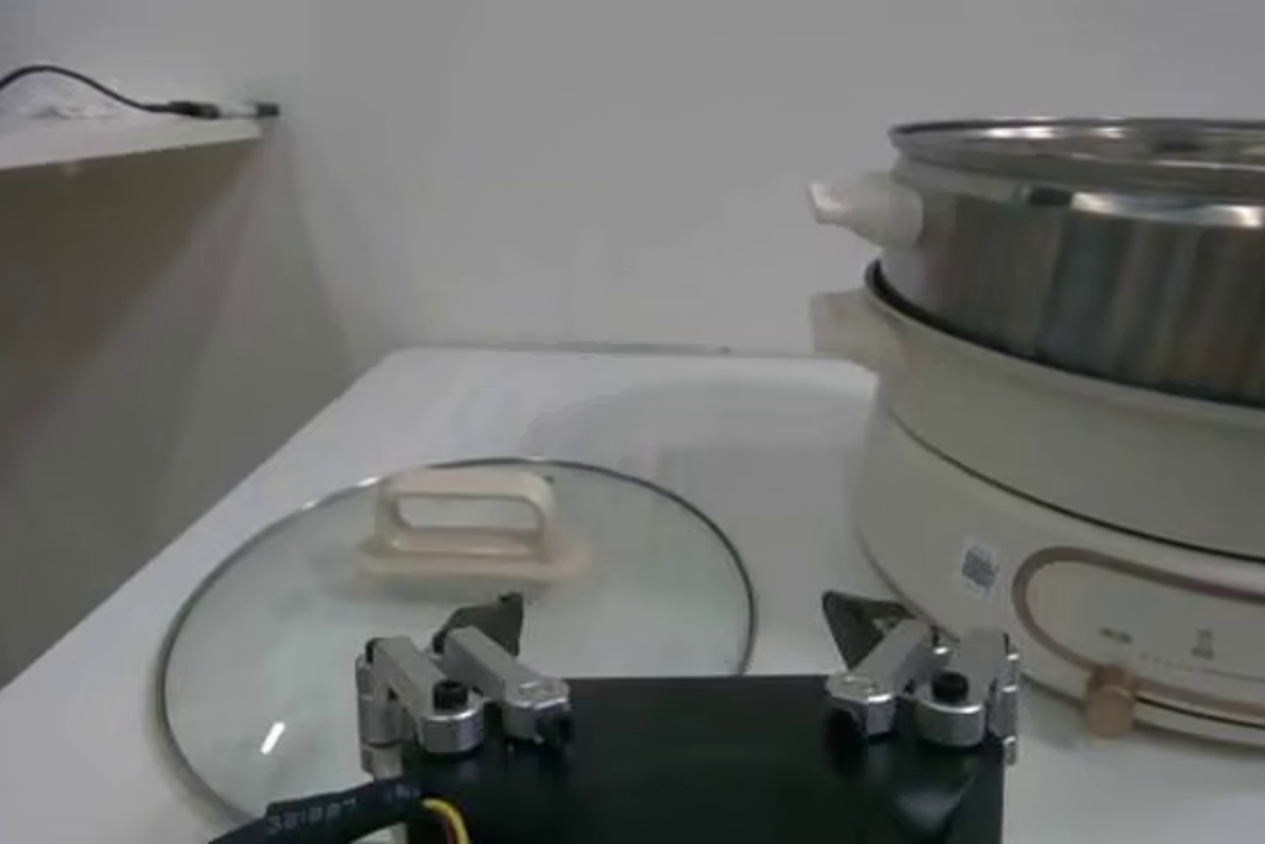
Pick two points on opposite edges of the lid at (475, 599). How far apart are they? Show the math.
True size ≈ 28.6 cm
Opposite edges: (157, 694), (715, 528)
Apparent size = √((715 - 157)² + (694 - 528)²) = 582 px
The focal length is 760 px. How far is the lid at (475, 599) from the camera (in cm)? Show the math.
Depth = focal length · true size / apparent size = 760 · 28.6 / 582 = 37.3 cm
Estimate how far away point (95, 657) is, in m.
0.348
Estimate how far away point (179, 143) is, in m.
0.567
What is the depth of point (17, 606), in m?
0.915
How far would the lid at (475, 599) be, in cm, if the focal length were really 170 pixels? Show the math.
Depth = focal length · true size / apparent size = 170 · 28.6 / 582 = 8.4 cm
